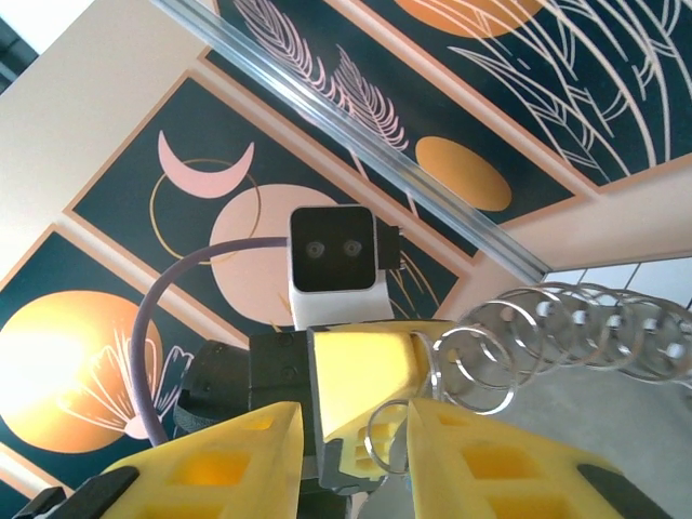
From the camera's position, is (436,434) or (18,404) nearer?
(436,434)

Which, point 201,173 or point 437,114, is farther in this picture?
point 201,173

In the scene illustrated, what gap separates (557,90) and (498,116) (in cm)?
9.3

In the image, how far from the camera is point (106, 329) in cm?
69.8

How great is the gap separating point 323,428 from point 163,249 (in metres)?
0.673

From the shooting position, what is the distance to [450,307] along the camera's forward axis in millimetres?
779

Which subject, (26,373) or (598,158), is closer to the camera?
(598,158)

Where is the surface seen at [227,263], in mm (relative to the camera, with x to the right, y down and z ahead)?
(-203, -1, 736)

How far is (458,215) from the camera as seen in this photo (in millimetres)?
771

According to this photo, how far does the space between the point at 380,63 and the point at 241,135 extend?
0.982 feet

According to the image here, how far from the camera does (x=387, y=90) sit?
61.6 centimetres

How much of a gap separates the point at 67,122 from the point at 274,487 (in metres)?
0.842

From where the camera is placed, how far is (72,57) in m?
0.724

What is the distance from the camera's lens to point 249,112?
0.763m

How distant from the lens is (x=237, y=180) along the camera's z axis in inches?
29.55

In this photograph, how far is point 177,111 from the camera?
0.745m

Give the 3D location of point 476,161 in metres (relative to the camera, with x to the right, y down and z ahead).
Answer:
(0.194, -0.152, 0.632)

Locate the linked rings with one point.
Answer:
[583,324]
